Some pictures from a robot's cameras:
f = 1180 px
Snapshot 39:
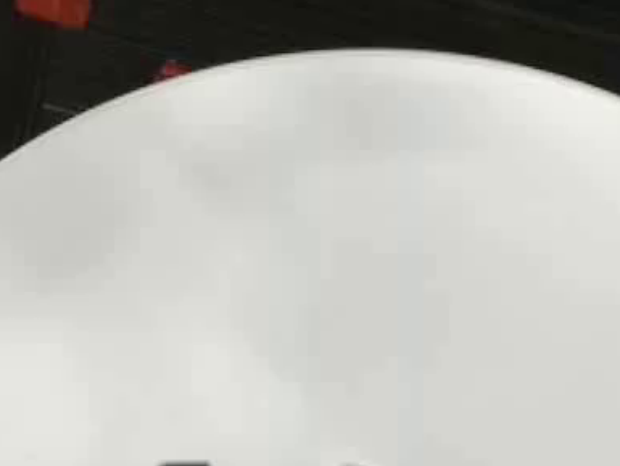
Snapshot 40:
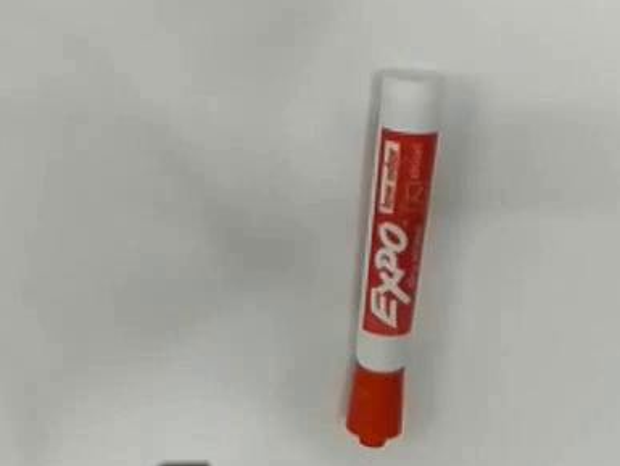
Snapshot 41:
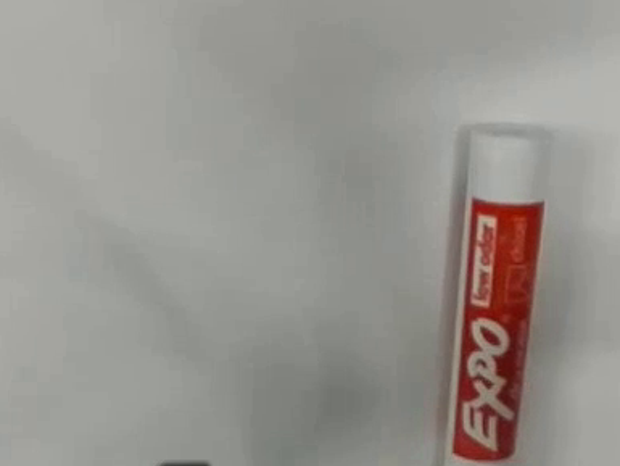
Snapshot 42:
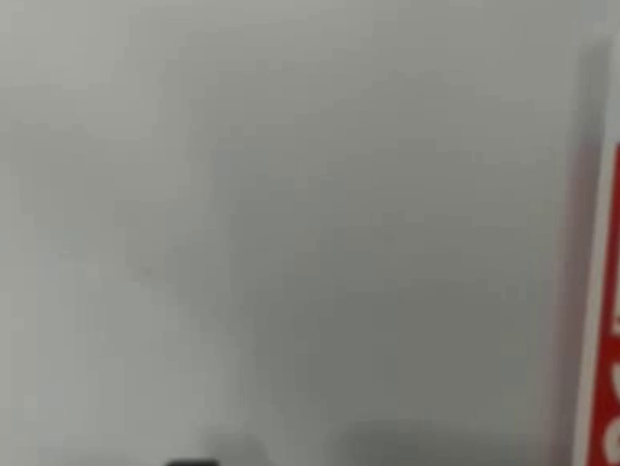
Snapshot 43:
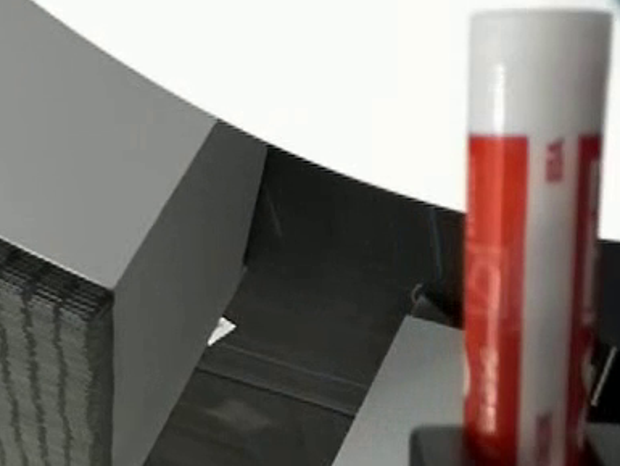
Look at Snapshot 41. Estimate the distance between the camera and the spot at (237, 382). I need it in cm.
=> 29.2
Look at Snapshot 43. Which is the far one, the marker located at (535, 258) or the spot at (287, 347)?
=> spot at (287, 347)
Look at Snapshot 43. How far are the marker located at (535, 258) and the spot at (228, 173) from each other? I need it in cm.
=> 133.3
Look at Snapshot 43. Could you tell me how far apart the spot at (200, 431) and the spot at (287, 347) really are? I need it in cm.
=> 63.2
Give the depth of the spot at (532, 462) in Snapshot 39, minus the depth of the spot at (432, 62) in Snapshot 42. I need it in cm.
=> 38.7
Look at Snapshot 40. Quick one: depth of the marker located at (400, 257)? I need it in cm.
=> 35.7
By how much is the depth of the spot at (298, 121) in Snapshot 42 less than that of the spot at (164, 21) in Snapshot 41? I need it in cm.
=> 10.5
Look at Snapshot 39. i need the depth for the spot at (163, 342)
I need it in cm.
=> 53.6
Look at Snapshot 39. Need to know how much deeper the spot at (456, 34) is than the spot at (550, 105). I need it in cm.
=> 64.9
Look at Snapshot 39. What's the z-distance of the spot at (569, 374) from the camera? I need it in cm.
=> 54.4
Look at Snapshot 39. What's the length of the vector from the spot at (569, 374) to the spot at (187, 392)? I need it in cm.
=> 17.7
